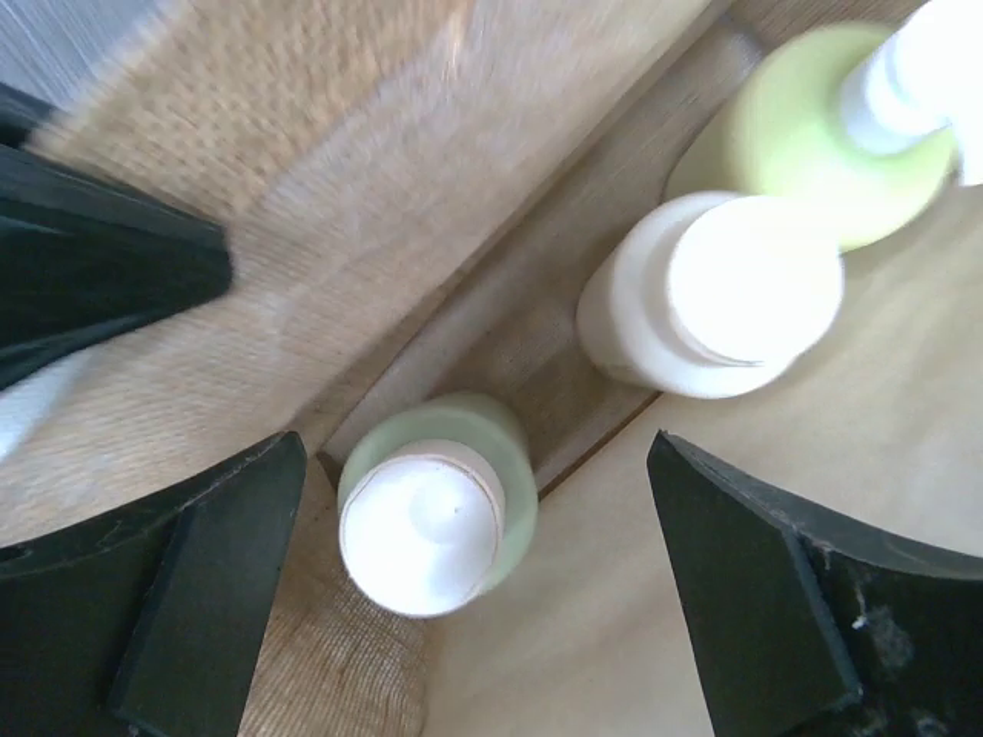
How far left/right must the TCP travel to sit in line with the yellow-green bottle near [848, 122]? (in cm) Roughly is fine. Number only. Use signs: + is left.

-10

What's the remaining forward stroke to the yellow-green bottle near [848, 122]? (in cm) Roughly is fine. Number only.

8

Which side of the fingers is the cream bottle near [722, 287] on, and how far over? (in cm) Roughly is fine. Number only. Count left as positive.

-7

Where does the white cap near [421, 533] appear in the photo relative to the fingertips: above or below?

Below

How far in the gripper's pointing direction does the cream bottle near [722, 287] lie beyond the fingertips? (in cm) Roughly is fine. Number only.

4

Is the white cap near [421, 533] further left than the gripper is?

Yes

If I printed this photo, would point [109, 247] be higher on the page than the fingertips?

Yes

